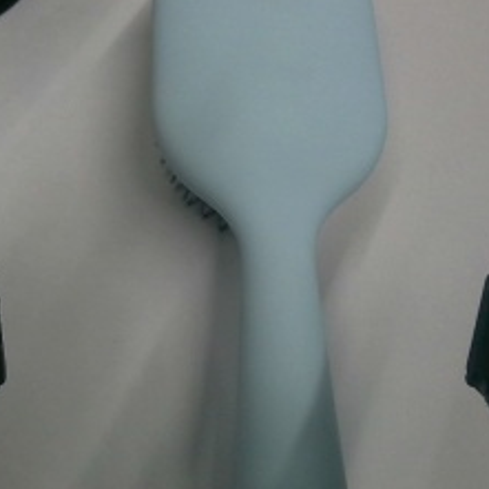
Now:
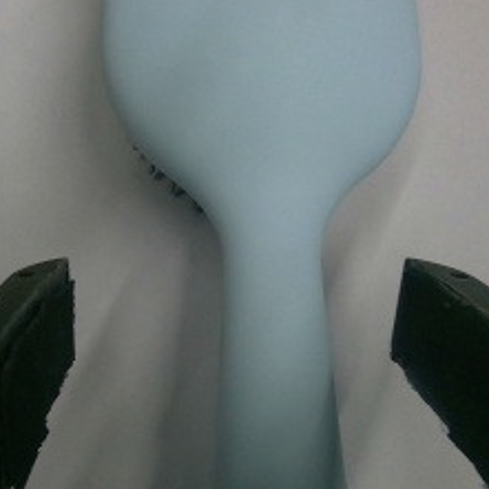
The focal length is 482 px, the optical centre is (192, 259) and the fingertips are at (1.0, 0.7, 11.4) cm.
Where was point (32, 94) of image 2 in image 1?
[90, 137]
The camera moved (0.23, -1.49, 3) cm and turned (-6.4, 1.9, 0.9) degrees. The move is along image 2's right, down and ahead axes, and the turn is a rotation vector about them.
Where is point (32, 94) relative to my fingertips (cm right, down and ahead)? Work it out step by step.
Match in image 1: (90, 137)
Lens distortion: small
Without the rotation = (90, 137) rotated by (6.4, -1.9, -0.9) degrees = (67, 78)
Parallax in x = 67 − 32 = 35 px
Pixels from centre = 67 − 192 = -125 px
Depth = (focal length × move right − pixels from centre × move ahead) / parallax = (482 × 0.23 − (-125) × 3) / 35 = (110.86 − (-375)) / 35 = 485.86 / 35 = 13.9 cm
Right of the camera = (x − centre x) × depth / focal length = (32 − 192) × 13.9 / 482 = -4.6 cm
Down from the camera = (y − centre y) × depth / focal length = (94 − 259) × 13.9 / 482 = -4.8 cm
Offset = (right, down, depth) − fingertips = (-4.6, -4.8, 13.9) − (1.0, 0.7, 11.4) = (-5.6, -5.5, 2.5) cm
Is that point where the fingertips would close? no
